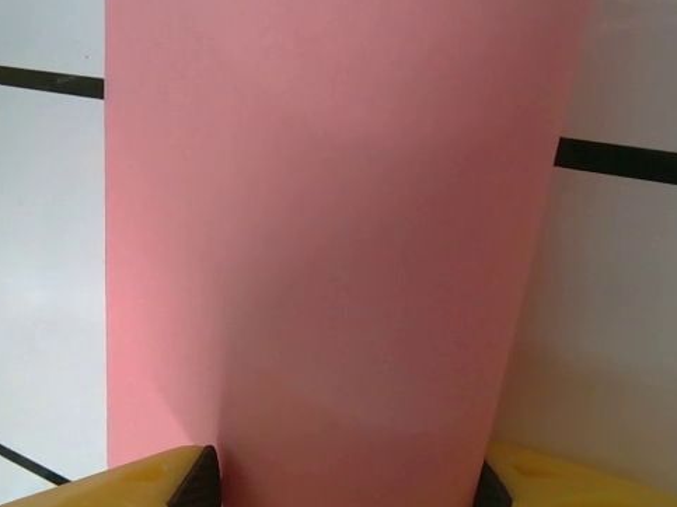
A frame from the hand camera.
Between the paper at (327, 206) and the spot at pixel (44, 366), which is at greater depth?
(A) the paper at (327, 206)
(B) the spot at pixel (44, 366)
B
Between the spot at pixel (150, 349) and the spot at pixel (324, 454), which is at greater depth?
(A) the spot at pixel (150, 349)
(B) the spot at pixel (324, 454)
A
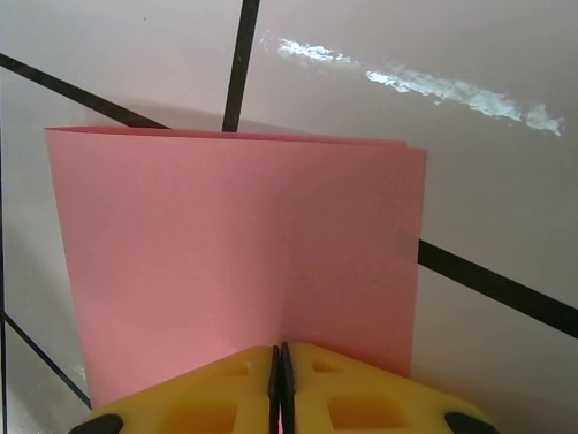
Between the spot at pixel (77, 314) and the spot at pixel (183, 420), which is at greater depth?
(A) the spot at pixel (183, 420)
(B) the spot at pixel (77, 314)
B
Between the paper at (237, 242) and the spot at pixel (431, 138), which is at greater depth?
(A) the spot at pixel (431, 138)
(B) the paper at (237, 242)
B
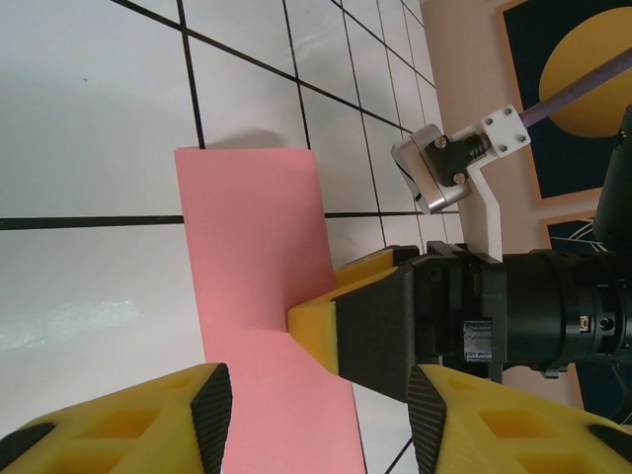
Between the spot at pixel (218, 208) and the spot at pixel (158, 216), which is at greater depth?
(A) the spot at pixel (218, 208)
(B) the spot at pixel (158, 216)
A
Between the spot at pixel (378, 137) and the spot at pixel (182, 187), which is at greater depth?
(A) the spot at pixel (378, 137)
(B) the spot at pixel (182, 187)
A
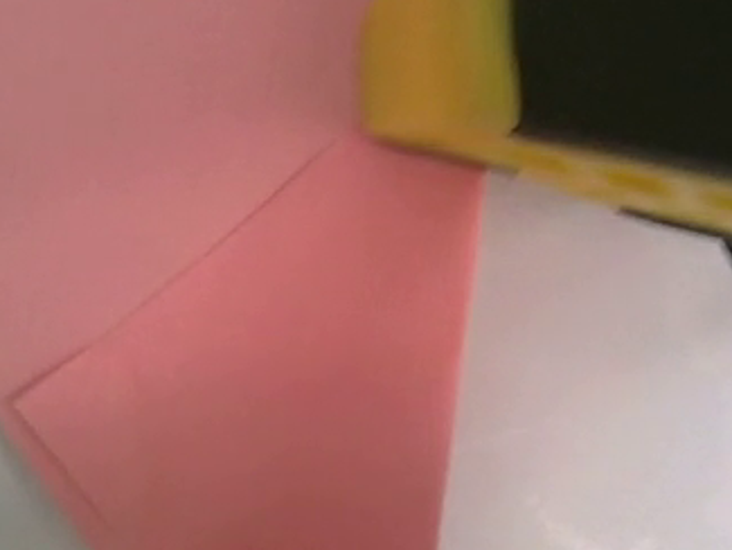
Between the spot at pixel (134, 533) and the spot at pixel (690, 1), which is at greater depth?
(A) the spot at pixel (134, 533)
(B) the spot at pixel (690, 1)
A
